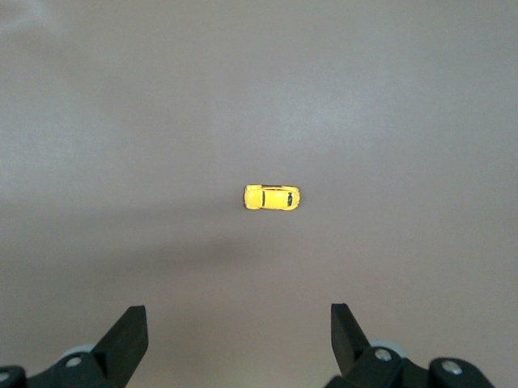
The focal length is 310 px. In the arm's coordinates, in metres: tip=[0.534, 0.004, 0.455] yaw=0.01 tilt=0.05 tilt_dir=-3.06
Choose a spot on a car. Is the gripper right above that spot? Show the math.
Car: at (270, 197)
Where the gripper would land: (264, 199)
Gap right in the picture ≈ 0.012 m
Gap up in the picture ≈ 0.003 m
Picture right, in the arm's axes = (cos(yaw), sin(yaw)) = (cos(0.01), sin(0.01)) = (1.000, 0.010)
Picture up, in the arm's axes = (-sin(yaw), cos(yaw)) = (-0.010, 1.000)
Move = gap right × picture right + gap up × picture up = 0.012 × (1.000, 0.010) + 0.003 × (-0.010, 1.000) = (0.012, 0.003) m
Target = tip + move = (0.534, 0.004) + (0.012, 0.003) = (0.546, 0.007) m
Length of the move = √(0.012² + 0.003²) = 0.012 m
Lined up (within 0.02 m)? 0.012 < 0.02, so yes
